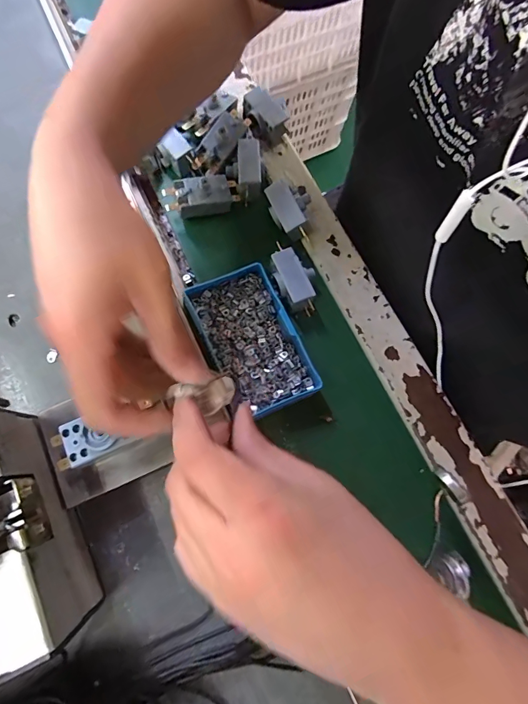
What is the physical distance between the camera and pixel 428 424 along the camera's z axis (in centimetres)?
33.1

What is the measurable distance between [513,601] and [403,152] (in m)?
0.336

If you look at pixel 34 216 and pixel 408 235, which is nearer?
pixel 34 216

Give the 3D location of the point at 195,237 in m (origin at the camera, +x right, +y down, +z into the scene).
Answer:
(-0.064, -0.104, 0.355)

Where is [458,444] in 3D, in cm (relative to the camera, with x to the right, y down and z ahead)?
(14.7, 7.0, 32.9)

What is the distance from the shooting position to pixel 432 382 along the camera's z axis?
13.34 inches

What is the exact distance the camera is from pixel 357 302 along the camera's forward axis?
35.2 cm

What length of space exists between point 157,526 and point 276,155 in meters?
0.337

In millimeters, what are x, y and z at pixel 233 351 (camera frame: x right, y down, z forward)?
(-27, -1, 325)

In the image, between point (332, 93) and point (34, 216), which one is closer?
point (34, 216)

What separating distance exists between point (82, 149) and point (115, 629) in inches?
10.99

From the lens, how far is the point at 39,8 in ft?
1.201

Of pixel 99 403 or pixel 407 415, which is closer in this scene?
pixel 99 403

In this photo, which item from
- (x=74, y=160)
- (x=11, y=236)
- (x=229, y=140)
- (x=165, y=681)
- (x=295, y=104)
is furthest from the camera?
(x=295, y=104)

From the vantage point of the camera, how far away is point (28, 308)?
0.978ft

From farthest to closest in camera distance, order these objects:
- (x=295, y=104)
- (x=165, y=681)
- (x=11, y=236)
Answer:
(x=295, y=104) > (x=11, y=236) > (x=165, y=681)

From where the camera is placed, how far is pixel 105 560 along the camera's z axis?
0.848 feet

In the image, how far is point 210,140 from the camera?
13.84 inches

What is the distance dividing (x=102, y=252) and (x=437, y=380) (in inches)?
10.89

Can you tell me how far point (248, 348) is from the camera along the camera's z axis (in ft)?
1.076

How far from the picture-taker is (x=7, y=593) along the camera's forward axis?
0.590ft

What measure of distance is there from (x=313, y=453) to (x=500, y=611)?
16.1 cm

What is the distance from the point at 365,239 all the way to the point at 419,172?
0.207ft
